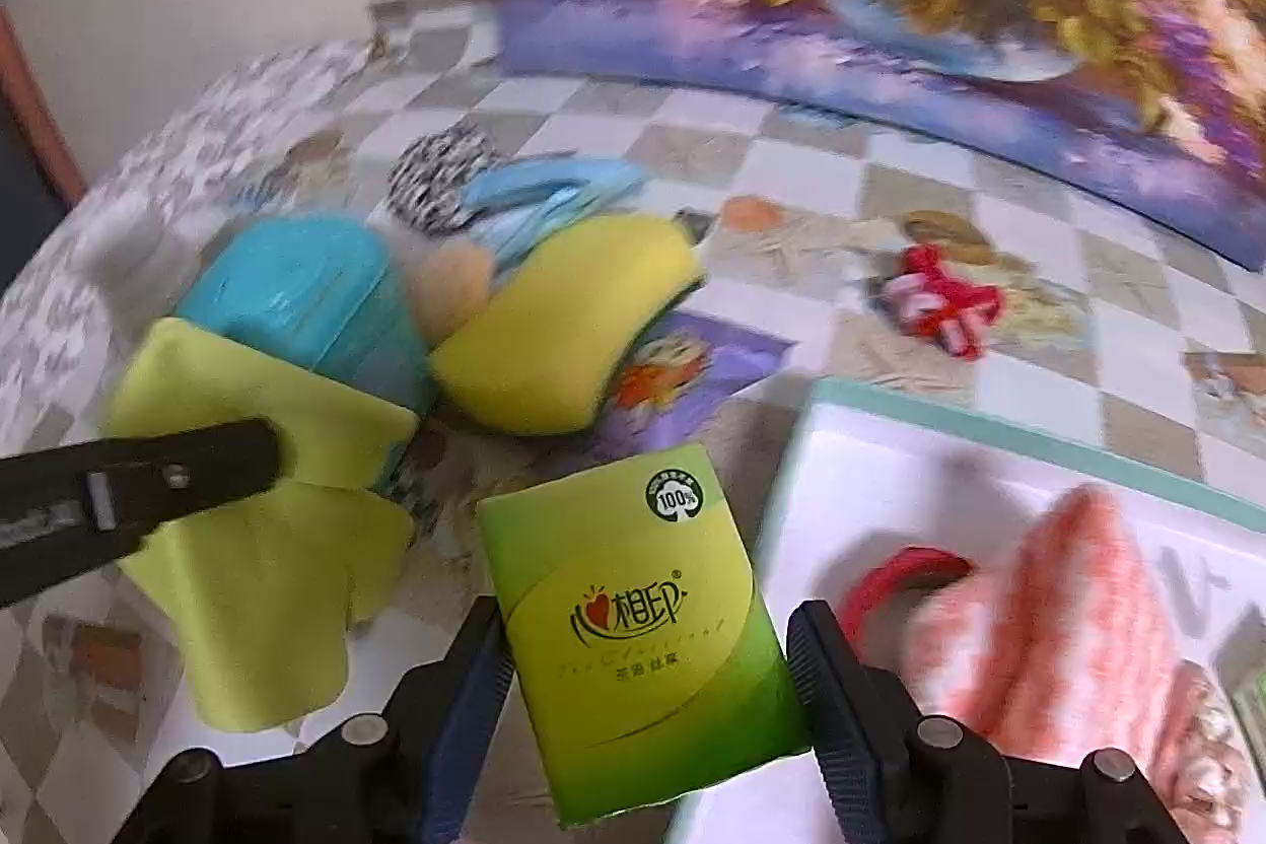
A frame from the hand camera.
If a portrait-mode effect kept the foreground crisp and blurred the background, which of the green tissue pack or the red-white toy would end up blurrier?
the red-white toy
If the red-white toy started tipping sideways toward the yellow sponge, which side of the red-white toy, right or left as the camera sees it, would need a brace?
left
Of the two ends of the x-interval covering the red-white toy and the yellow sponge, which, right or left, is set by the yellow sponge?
left
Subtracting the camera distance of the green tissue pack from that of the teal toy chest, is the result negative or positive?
positive
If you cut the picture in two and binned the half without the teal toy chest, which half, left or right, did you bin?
right
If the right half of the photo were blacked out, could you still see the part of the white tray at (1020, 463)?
no
